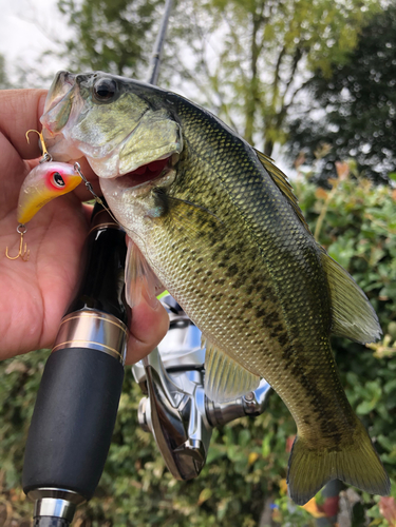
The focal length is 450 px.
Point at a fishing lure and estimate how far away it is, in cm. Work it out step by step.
Pixel: (41, 191)
Endpoints: (10, 258), (55, 162)
Span in pixels = √((55 − 10)² + (258 − 162)²) = 106 px
Actual span ≈ 4.6 cm
Depth = focal length × actual span ÷ span in pixels = 450 × 4.6 ÷ 106 = 19.5 cm
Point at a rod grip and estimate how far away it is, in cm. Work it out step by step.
Pixel: (73, 421)
Endpoints: (55, 487), (92, 349)
Span in pixels = √((92 − 55)² + (487 − 349)²) = 143 px
Actual span ≈ 5.4 cm
Depth = focal length × actual span ÷ span in pixels = 450 × 5.4 ÷ 143 = 17.0 cm
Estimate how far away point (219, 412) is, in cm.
25.7
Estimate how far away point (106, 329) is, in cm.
18.8
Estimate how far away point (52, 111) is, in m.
0.199
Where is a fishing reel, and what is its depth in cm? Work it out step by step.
Pixel: (185, 396)
Endpoints: (168, 295), (198, 474)
Span in pixels = √((198 − 168)² + (474 − 295)²) = 181 px
Actual span ≈ 10.2 cm
Depth = focal length × actual span ÷ span in pixels = 450 × 10.2 ÷ 181 = 25.4 cm
